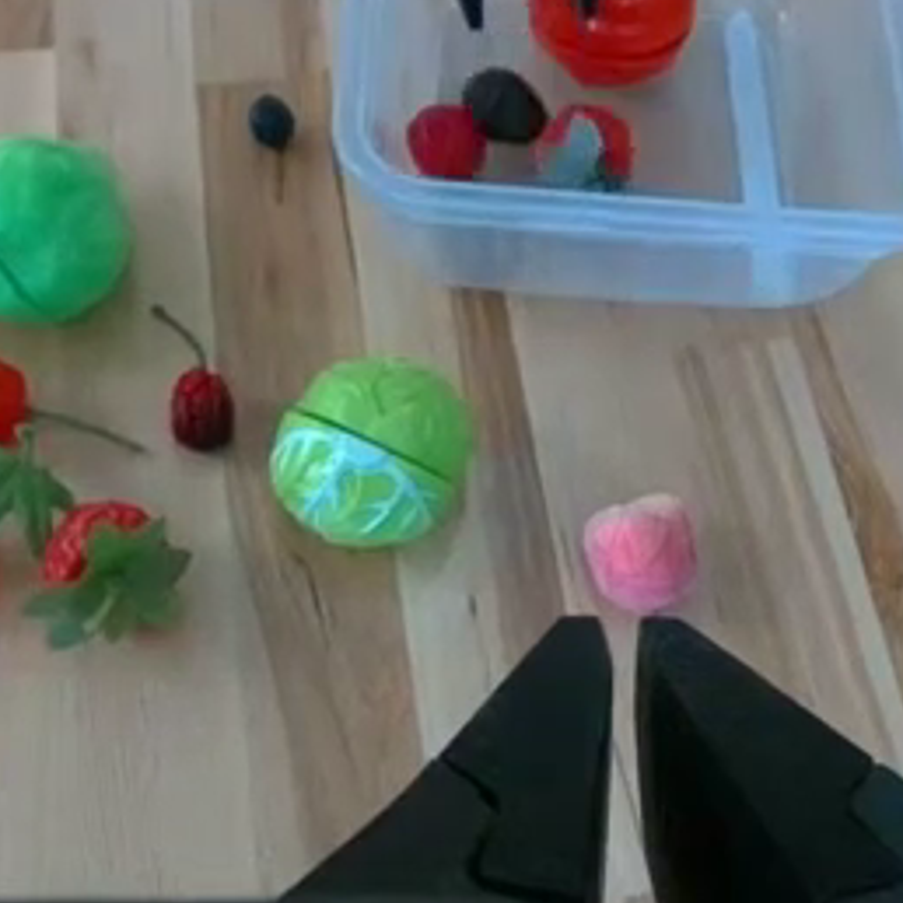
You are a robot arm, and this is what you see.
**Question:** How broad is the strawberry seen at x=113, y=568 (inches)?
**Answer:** About 1.4 inches across.

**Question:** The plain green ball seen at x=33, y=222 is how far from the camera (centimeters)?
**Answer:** Around 30.1 centimeters.

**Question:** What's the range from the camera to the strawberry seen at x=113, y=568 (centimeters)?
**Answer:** 28.4 centimeters.

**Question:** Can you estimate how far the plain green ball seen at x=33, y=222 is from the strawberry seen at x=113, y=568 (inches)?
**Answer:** Somewhere around 3.8 inches.

